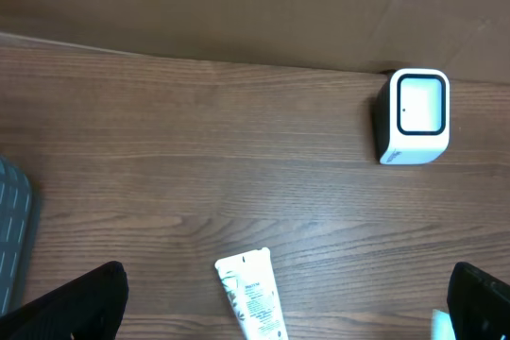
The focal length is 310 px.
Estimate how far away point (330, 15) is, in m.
0.418
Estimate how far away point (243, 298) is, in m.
0.361
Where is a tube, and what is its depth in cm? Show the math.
Pixel: (245, 269)
Opposite edges: (230, 303), (277, 293)
Apparent size = sqrt((277 - 230)**2 + (303 - 293)**2) = 48 px
True size ~ 6.0 cm
Depth = focal length * true size / apparent size = 310 * 6.0 / 48 = 38.8 cm
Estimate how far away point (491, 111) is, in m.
0.527
